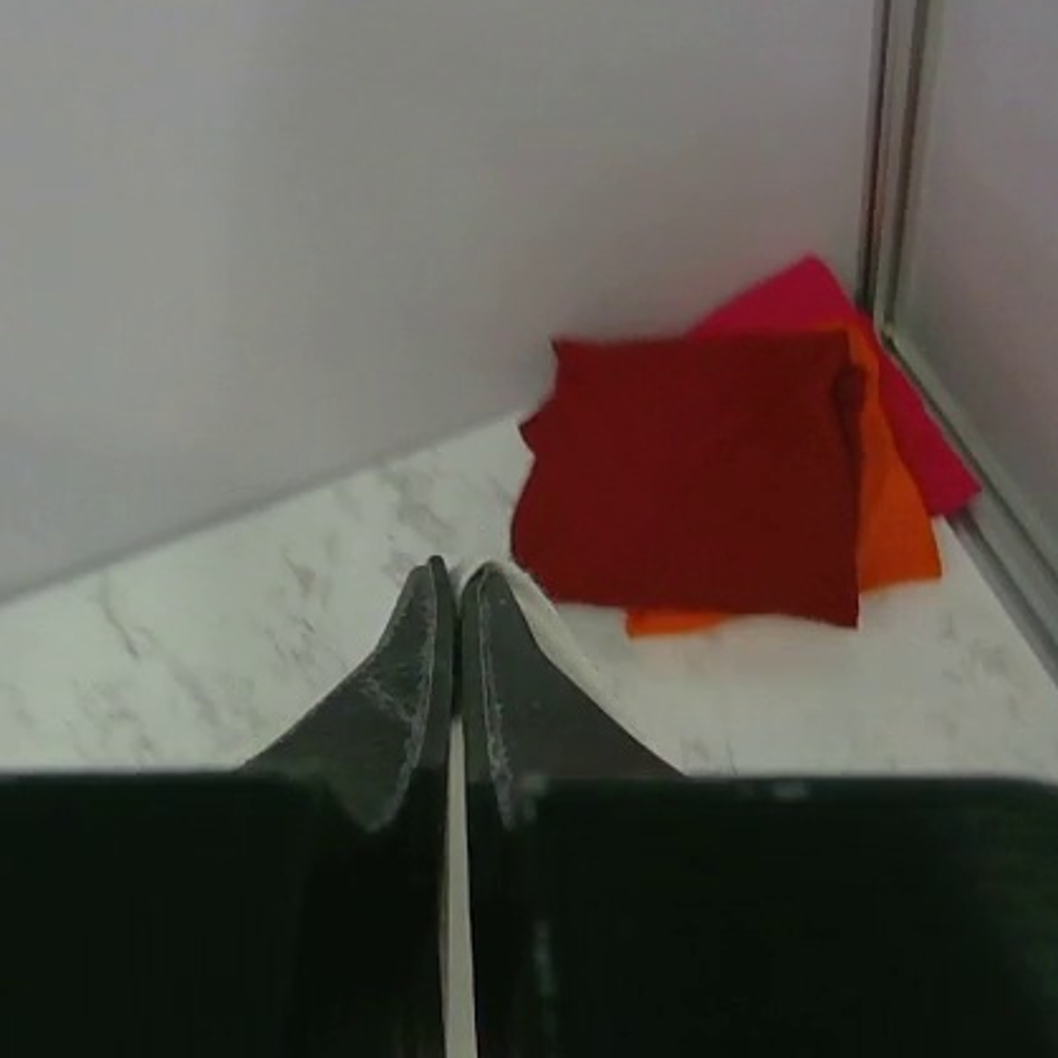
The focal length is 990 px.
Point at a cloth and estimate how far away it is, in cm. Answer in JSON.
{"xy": [693, 483], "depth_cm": 64.9}
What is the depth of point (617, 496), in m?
0.659
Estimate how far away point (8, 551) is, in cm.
80.3
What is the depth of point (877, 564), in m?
0.635
